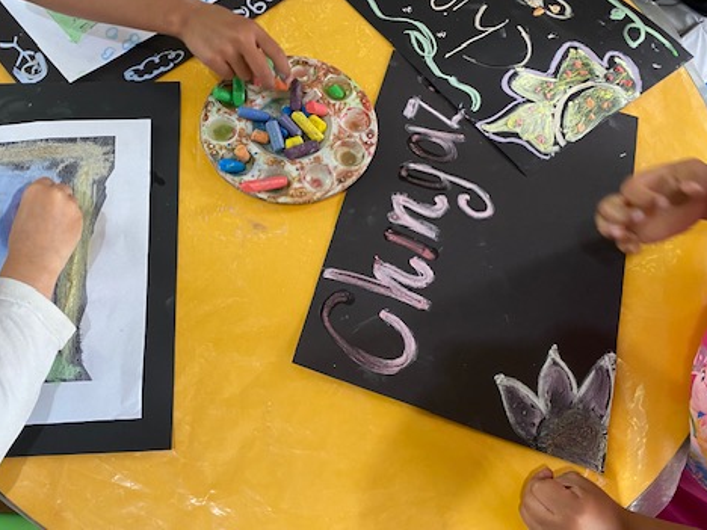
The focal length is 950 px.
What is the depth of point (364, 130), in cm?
92.8
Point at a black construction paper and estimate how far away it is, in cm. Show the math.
Pixel: (466, 263)
Edges: (375, 390), (617, 115)
Size in pixels = sqrt((617 - 375)**2 + (390 - 115)**2) = 366 px
Real size ~ 33.2 cm
Distance = focal length * real size / size in pixels = 950 * 33.2 / 366 = 86.2 cm
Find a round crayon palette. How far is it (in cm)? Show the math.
Pixel: (322, 135)
Edges: (203, 141), (376, 127)
Size in pixels = sqrt((376 - 203)**2 + (141 - 127)**2) = 174 px
Real size ~ 16.9 cm
Distance = focal length * real size / size in pixels = 950 * 16.9 / 174 = 92.3 cm
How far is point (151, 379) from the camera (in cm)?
81.4
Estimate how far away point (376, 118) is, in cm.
94.3
